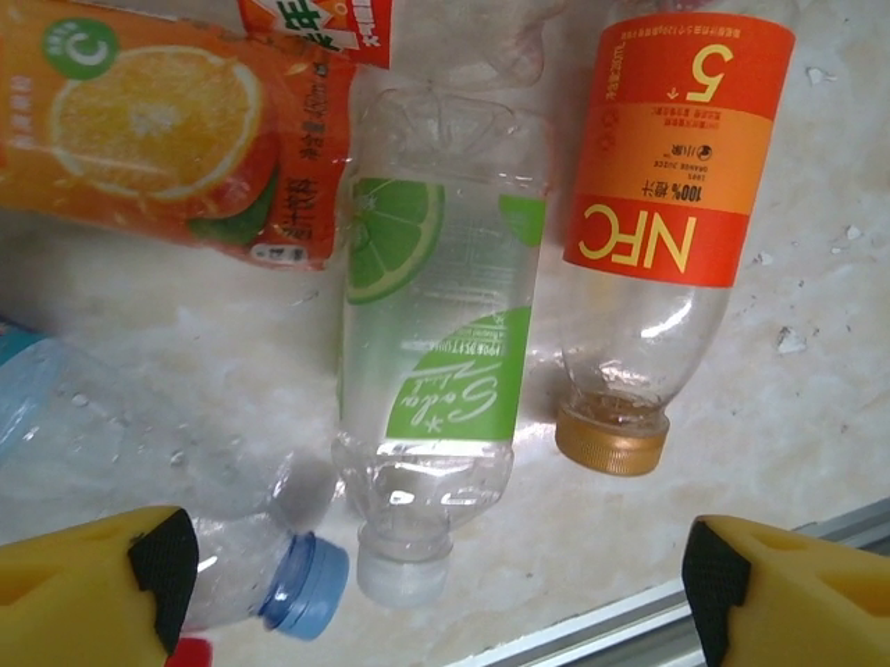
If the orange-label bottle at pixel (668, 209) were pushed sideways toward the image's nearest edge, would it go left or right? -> right
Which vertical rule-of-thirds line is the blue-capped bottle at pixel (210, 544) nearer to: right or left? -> left
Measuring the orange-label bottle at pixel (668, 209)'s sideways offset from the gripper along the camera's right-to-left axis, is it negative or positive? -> negative
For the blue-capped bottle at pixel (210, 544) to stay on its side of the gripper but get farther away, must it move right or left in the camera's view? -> left
